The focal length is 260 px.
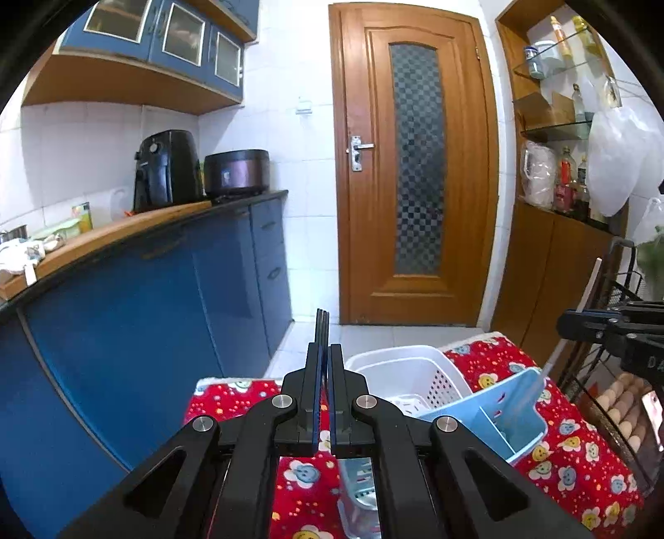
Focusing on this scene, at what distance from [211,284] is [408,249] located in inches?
38.60

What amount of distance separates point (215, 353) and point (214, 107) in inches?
48.73

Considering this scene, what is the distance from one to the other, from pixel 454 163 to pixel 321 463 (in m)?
1.324

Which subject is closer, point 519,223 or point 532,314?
point 532,314

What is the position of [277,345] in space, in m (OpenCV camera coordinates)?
(-0.259, 0.327, 1.310)

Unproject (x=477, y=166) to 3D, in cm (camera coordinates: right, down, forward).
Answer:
(76.7, -60.4, 104.7)

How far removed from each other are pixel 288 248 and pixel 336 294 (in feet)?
1.237

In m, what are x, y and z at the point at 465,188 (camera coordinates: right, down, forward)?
(0.704, -0.488, 1.108)

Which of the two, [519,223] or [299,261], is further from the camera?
[299,261]

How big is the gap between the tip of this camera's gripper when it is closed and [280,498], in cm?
21.0

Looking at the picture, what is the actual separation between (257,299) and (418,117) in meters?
1.150

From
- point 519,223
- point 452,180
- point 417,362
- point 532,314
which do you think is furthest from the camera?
point 452,180

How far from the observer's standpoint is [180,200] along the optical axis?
2.349ft

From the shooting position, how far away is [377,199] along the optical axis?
1197 mm

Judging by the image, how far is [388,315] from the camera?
1.440 meters

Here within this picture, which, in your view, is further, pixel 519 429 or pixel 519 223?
pixel 519 223

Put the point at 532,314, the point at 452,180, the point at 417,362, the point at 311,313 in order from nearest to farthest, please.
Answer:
the point at 417,362 → the point at 532,314 → the point at 452,180 → the point at 311,313

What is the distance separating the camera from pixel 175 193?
2.265ft

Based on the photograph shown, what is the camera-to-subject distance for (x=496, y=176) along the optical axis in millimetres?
1043

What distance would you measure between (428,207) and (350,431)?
130.2cm

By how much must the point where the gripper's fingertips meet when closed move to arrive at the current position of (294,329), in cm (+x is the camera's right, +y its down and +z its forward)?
(-19.0, 23.6, 136.3)

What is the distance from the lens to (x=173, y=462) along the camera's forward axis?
46 mm

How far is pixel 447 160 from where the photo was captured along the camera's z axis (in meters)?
1.071

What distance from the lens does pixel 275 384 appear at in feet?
1.147

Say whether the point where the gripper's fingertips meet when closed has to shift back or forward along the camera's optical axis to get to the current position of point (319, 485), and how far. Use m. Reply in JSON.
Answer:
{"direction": "forward", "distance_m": 0.085}

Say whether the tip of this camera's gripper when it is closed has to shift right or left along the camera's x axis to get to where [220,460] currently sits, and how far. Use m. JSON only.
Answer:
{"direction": "left", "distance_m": 0.030}

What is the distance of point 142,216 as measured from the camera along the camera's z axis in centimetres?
50.0
